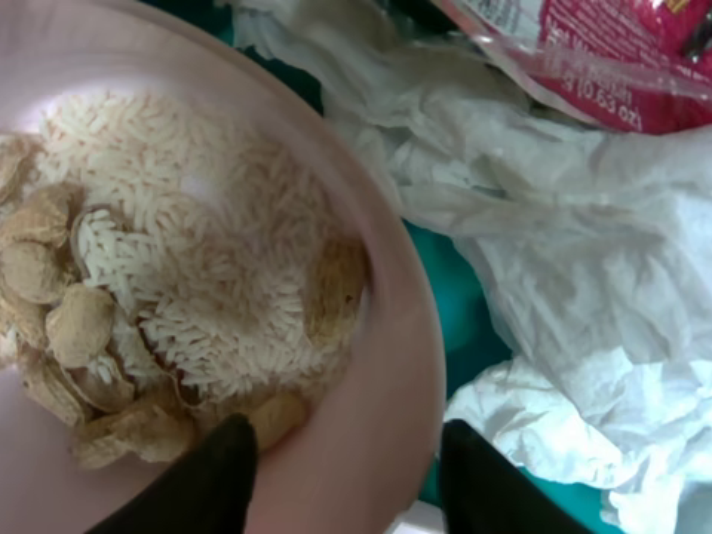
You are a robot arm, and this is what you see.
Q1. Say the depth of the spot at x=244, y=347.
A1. around 11.1 centimetres

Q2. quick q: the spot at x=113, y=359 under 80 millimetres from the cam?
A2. no

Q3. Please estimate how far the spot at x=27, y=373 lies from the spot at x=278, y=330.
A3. around 6.3 centimetres

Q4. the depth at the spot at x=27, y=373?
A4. around 11.4 centimetres

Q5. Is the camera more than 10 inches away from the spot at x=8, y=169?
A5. no

